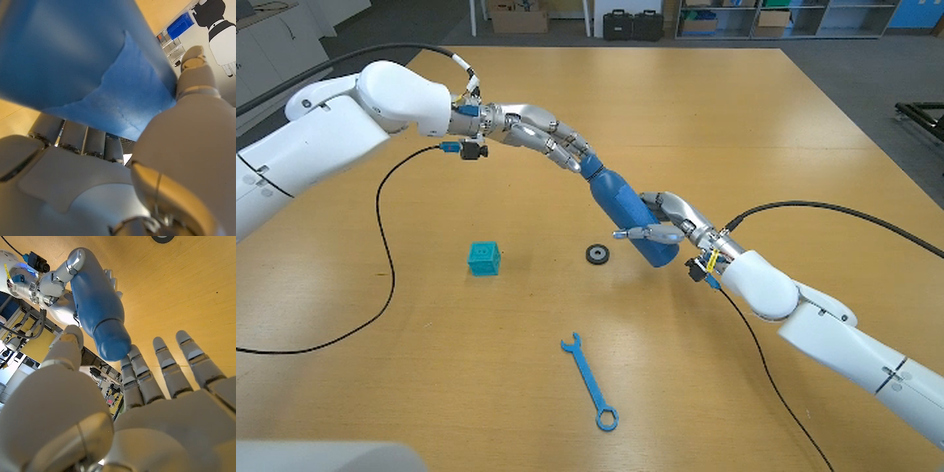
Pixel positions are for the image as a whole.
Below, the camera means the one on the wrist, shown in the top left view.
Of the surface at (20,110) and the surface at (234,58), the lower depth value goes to the surface at (20,110).
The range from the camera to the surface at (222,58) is 10.9 feet.
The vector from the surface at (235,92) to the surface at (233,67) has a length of 2.0 feet.
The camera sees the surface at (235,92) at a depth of 11.7 feet.
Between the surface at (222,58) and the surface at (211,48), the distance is 1.1 feet.
